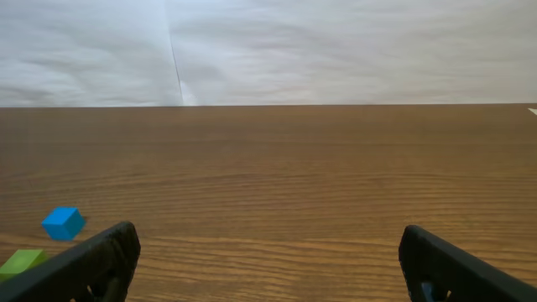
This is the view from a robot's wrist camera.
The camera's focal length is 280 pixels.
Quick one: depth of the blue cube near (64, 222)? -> 309 millimeters, roughly.
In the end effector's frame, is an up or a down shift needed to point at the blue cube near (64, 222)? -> For pointing at the blue cube near (64, 222), the required vertical shift in the tool frame is down.
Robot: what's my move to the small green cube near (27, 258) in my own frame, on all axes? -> 235 millimeters to the left, 142 millimeters down and 108 millimeters forward, gripper frame.
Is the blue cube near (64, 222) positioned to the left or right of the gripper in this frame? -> That's left.
